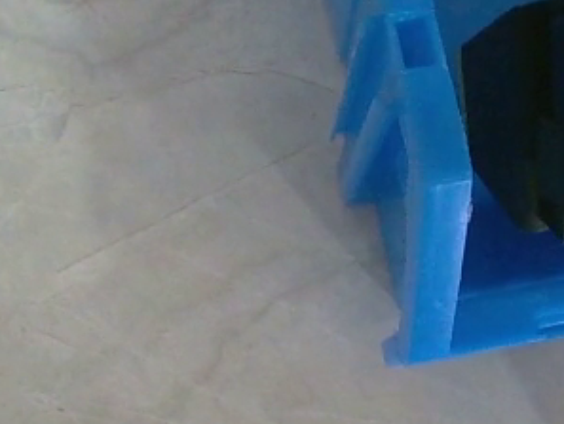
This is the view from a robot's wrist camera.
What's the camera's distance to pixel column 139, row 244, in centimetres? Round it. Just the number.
26
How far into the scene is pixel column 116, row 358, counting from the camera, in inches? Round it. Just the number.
10
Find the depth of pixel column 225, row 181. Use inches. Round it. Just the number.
11
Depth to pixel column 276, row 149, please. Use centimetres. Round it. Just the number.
27
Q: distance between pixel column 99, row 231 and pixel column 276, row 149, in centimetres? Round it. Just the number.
7
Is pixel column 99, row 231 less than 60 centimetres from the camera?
Yes.
